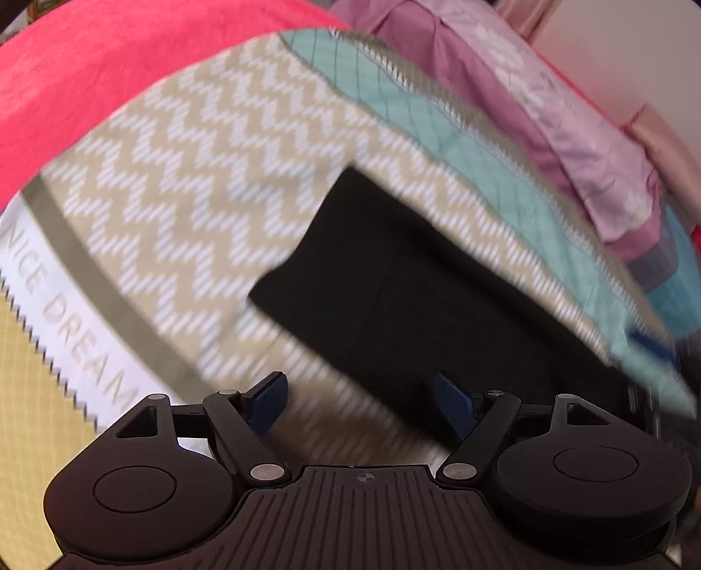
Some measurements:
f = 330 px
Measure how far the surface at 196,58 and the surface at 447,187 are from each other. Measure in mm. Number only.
272
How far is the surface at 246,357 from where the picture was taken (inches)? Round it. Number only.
7
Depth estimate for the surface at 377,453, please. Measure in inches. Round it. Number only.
8
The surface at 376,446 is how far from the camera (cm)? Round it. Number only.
19
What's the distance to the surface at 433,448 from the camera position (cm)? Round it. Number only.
20
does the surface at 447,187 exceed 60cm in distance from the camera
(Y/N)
N.
